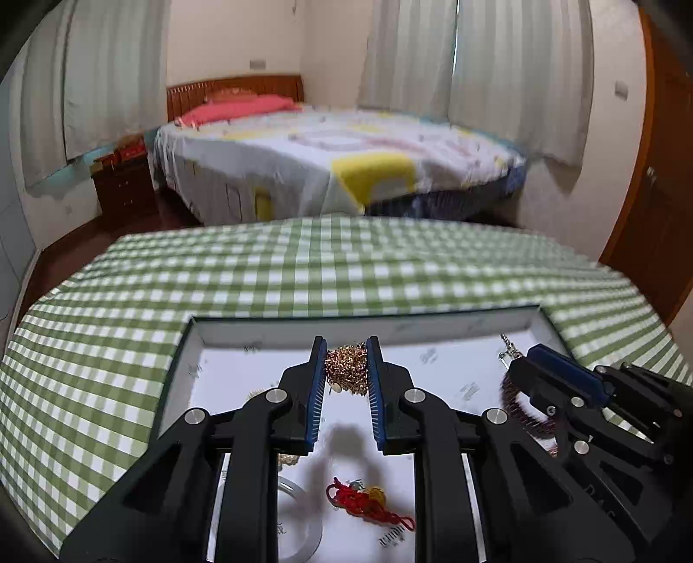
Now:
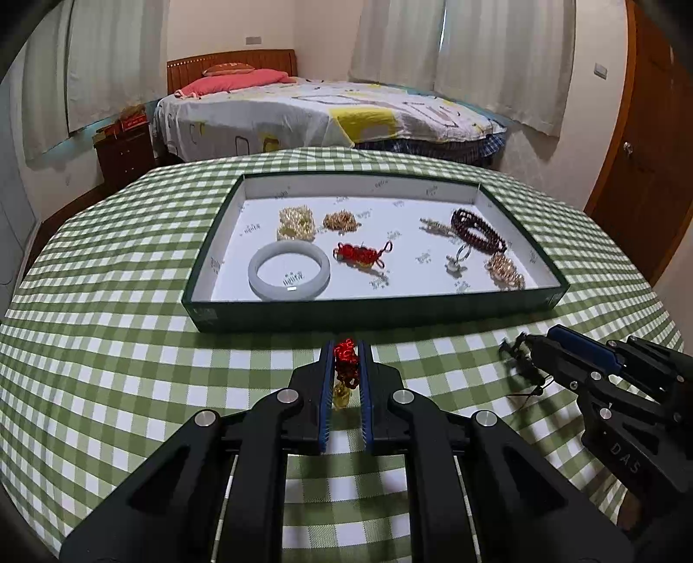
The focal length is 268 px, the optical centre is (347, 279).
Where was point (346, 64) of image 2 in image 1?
[354, 93]
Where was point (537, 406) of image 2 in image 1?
out of view
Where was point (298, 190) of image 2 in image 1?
[277, 340]
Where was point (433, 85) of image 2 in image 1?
[447, 112]
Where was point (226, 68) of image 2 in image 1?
[228, 95]
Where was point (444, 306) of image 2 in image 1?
out of view
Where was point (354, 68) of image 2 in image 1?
[363, 97]
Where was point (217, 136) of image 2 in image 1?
[208, 180]
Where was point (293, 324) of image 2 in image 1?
out of view
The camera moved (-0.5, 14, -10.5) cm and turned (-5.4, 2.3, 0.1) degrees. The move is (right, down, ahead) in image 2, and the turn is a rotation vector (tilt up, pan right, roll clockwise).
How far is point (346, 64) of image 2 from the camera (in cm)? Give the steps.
In image 1: (354, 93)
Lens distortion: too large to triangulate
Depth by eye ≈ 177.2 cm
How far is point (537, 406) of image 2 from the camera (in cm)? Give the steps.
In image 1: out of view, so can't triangulate
Depth by eye ≈ 14.3 cm
